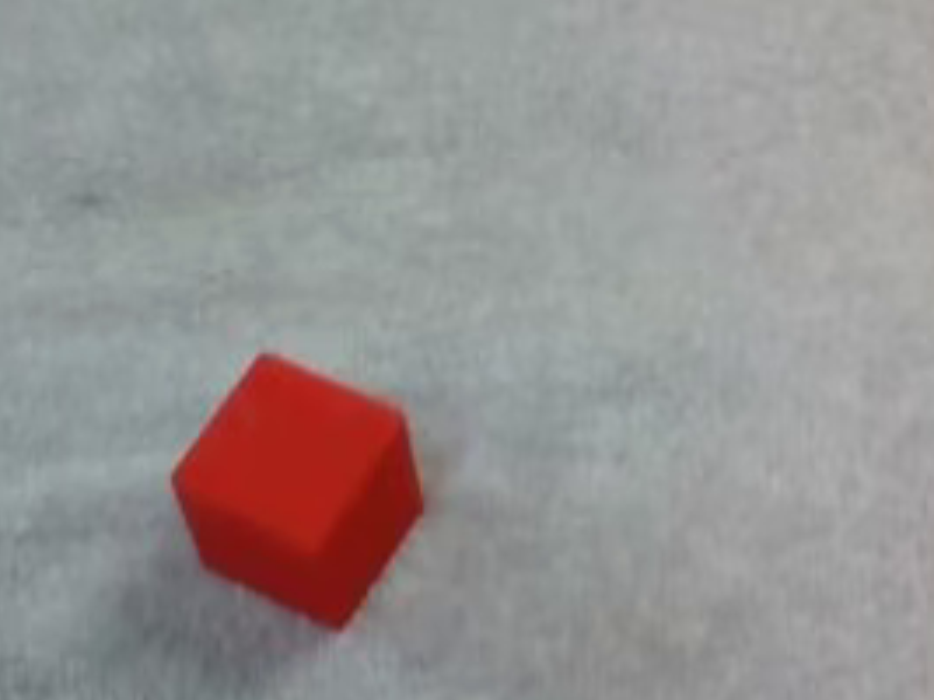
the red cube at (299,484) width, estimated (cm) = 5.1
